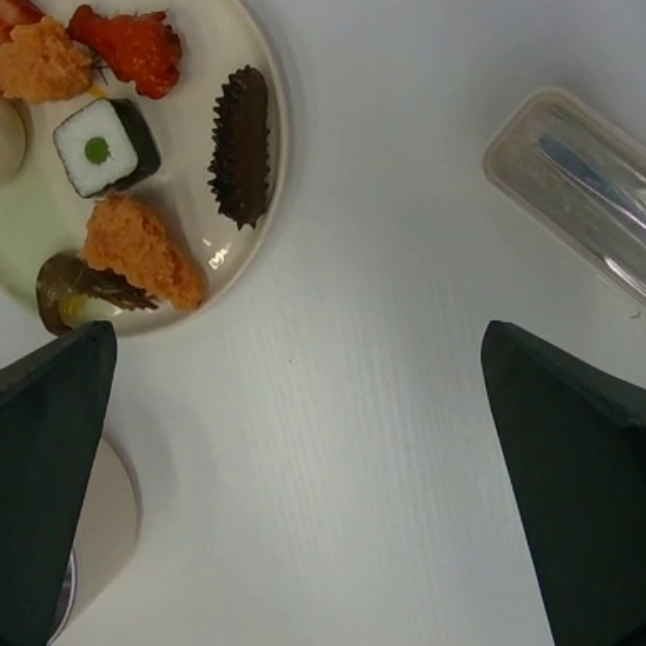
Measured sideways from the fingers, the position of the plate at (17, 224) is 16.2 cm to the left.
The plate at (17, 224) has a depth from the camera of 37.4 cm.
